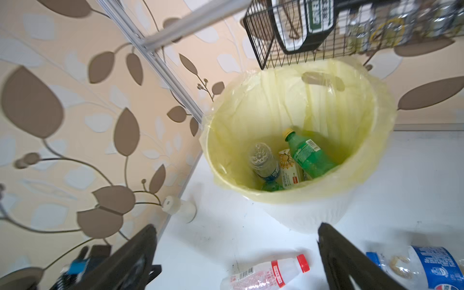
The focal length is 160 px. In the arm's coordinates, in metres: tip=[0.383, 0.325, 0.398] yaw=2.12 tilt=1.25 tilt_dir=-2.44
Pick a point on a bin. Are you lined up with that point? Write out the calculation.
Bin: at (301, 213)
Where the gripper would land if it went straight down: (314, 283)
Offset right in the image ≈ 0.026 m (measured parallel to the ground, though from here the point appears left of the landing spot)
Offset up in the image ≈ 0.064 m
Image right, in the arm's axes = (cos(yaw), sin(yaw)) = (cos(2.12), sin(2.12)) = (-0.522, 0.853)
Image up, in the arm's axes = (-sin(yaw), cos(yaw)) = (-0.853, -0.522)
Move = offset right * image right + offset up * image up = 0.026 * (-0.522, 0.853) + 0.064 * (-0.853, -0.522) = (-0.068, -0.011) m
Target = tip + move = (0.383, 0.325) + (-0.068, -0.011) = (0.315, 0.314) m
Length of the move = sqrt((-0.068)^2 + (-0.011)^2) = 0.069 m
Lined up (within 0.02 m)? 0.069 >= 0.02, so no
